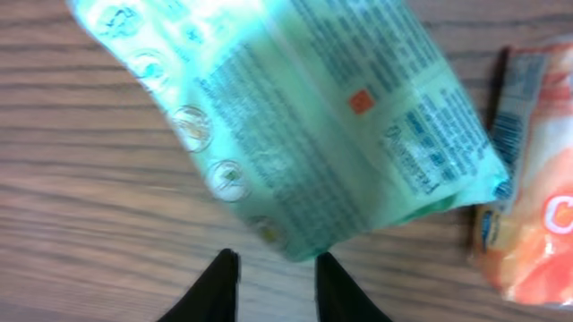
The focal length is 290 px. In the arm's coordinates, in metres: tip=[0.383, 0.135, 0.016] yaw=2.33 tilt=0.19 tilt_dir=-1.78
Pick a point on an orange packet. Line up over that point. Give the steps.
Orange packet: at (524, 227)
Spot straight below the gripper: (289, 235)
Error right in the image ≈ 0.067 m
Error up in the image ≈ 0.019 m
Image right, in the arm's axes = (cos(yaw), sin(yaw)) = (cos(2.33), sin(2.33)) = (-0.688, 0.725)
Image up, in the arm's axes = (-sin(yaw), cos(yaw)) = (-0.725, -0.688)
Move = error right × image right + error up × image up = 0.067 × (-0.688, 0.725) + 0.019 × (-0.725, -0.688) = (-0.060, 0.036) m
New position = tip + move = (0.383, 0.135) + (-0.060, 0.036) = (0.323, 0.171) m
Distance to move = √((-0.060)² + 0.036²) = 0.070 m
Lined up before moving (within 0.02 m)? 0.070 ≥ 0.02, so no
